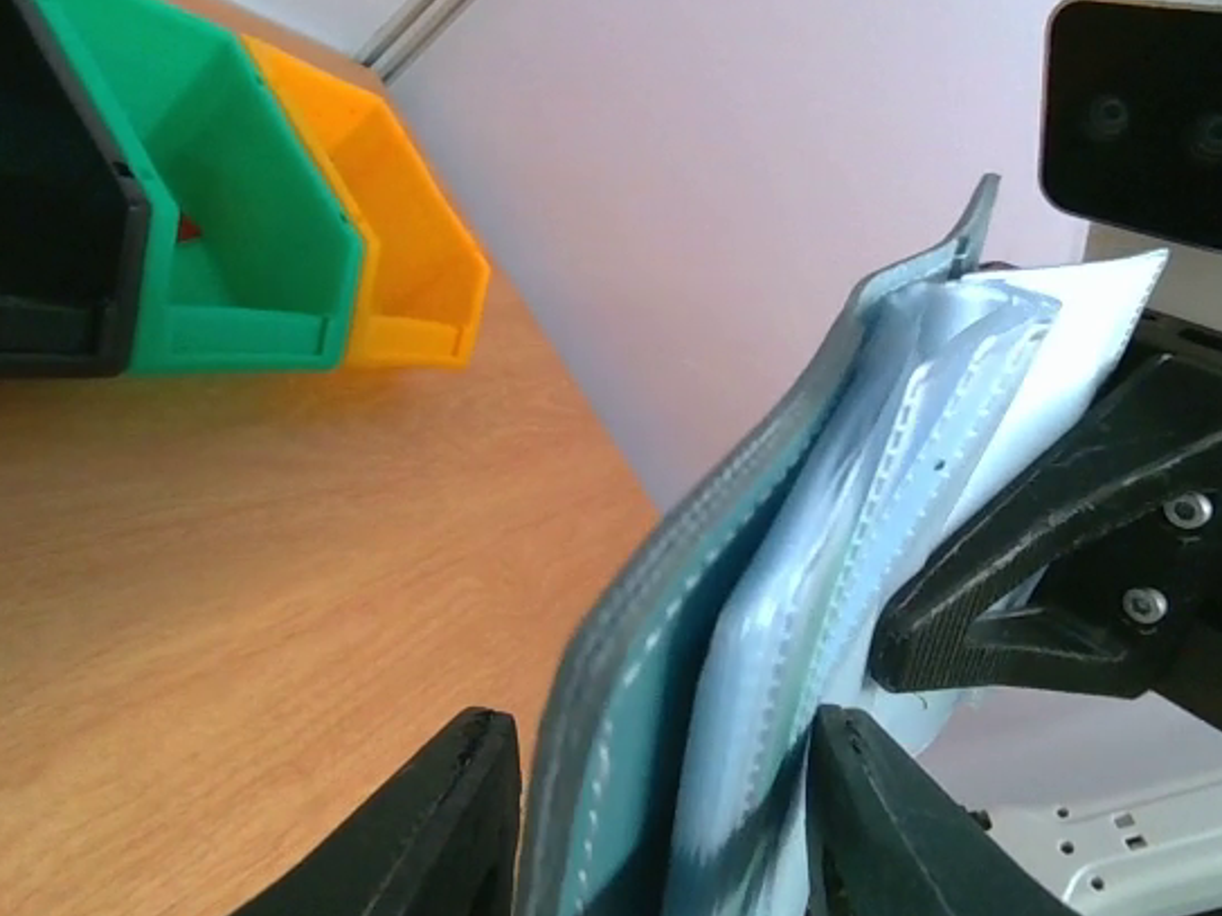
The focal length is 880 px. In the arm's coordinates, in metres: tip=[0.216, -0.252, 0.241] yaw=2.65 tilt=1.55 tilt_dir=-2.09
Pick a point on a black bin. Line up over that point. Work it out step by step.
Black bin: pixel (46, 208)
Spot straight below the gripper: (662, 755)
Error right in the picture ≈ -0.152 m
Error up in the picture ≈ 0.266 m
Picture right, in the arm's axes = (cos(yaw), sin(yaw)) = (cos(2.65), sin(2.65)) = (-0.882, 0.472)
Picture up, in the arm's axes = (-sin(yaw), cos(yaw)) = (-0.472, -0.882)
Move = error right × picture right + error up × picture up = -0.152 × (-0.882, 0.472) + 0.266 × (-0.472, -0.882) = (0.009, -0.306) m
New position = tip + move = (0.216, -0.252) + (0.009, -0.306) = (0.225, -0.558) m
Distance to move = √(0.009² + (-0.306)²) = 0.306 m
Already lined up (within 0.02 m)? 0.306 ≥ 0.02, so no
